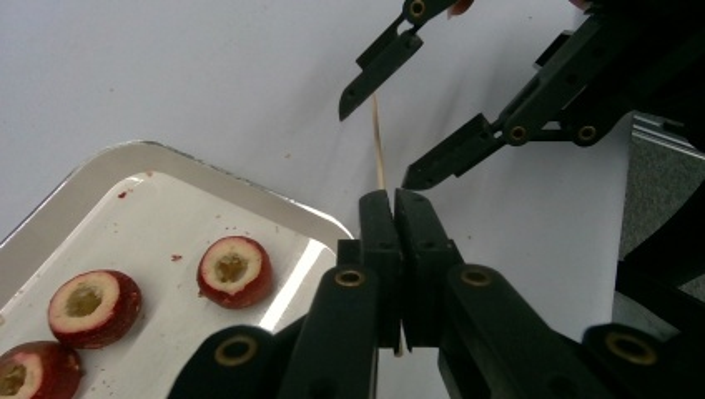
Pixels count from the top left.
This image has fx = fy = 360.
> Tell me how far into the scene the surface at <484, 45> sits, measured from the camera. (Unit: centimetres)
25.9 centimetres.
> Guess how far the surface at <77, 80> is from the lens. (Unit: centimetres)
22.5 centimetres.
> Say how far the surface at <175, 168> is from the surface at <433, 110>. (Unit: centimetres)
15.4 centimetres.
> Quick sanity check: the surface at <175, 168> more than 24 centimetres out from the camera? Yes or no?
No.
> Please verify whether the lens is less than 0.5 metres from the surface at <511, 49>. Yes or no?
Yes.
